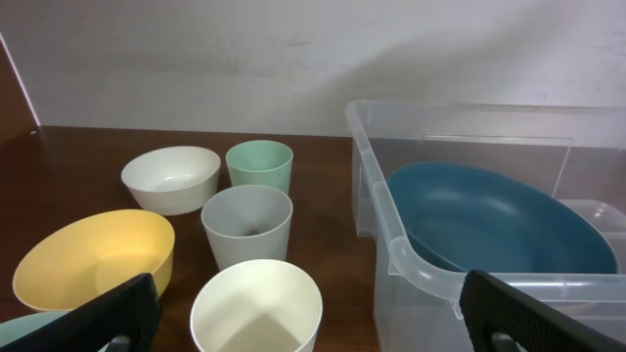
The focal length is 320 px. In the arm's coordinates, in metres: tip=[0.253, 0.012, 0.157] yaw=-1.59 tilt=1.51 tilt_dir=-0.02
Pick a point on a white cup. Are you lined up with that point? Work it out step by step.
White cup: pixel (246, 211)
Spot straight below the gripper: below the picture
Offset right in the picture ~ -0.062 m
Offset up in the picture ~ 0.188 m
Picture right, in the arm's axes = (cos(yaw), sin(yaw)) = (cos(-1.59), sin(-1.59)) = (-0.019, -1.000)
Picture up, in the arm's axes = (-sin(yaw), cos(yaw)) = (1.000, -0.019)
Move = offset right * picture right + offset up * picture up = -0.062 * (-0.019, -1.000) + 0.188 * (1.000, -0.019) = (0.189, 0.058) m
Goal = tip + move = (0.253, 0.012) + (0.189, 0.058) = (0.442, 0.070) m
Length of the move = sqrt(0.189**2 + 0.058**2) = 0.198 m
Lined up (within 0.02 m)? 0.198 >= 0.02, so no
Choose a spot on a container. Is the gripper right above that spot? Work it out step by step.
Container: pixel (551, 146)
Spot straight below the gripper: below the picture
Offset right in the picture ~ 0.302 m
Offset up in the picture ~ 0.301 m
Picture right, in the arm's axes = (cos(yaw), sin(yaw)) = (cos(-1.59), sin(-1.59)) = (-0.019, -1.000)
Picture up, in the arm's axes = (-sin(yaw), cos(yaw)) = (1.000, -0.019)
Move = offset right * picture right + offset up * picture up = 0.302 * (-0.019, -1.000) + 0.301 * (1.000, -0.019) = (0.295, -0.308) m
Goal = tip + move = (0.253, 0.012) + (0.295, -0.308) = (0.548, -0.296) m
Length of the move = sqrt(0.295**2 + (-0.308)**2) = 0.426 m
Lined up (within 0.02 m)? 0.426 >= 0.02, so no
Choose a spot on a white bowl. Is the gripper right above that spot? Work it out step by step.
White bowl: pixel (170, 175)
Spot straight below the gripper: below the picture
Offset right in the picture ~ -0.200 m
Offset up in the picture ~ 0.325 m
Picture right, in the arm's axes = (cos(yaw), sin(yaw)) = (cos(-1.59), sin(-1.59)) = (-0.019, -1.000)
Picture up, in the arm's axes = (-sin(yaw), cos(yaw)) = (1.000, -0.019)
Move = offset right * picture right + offset up * picture up = -0.200 * (-0.019, -1.000) + 0.325 * (1.000, -0.019) = (0.329, 0.194) m
Goal = tip + move = (0.253, 0.012) + (0.329, 0.194) = (0.582, 0.206) m
Length of the move = sqrt(0.329**2 + 0.194**2) = 0.382 m
Lined up (within 0.02 m)? 0.382 >= 0.02, so no
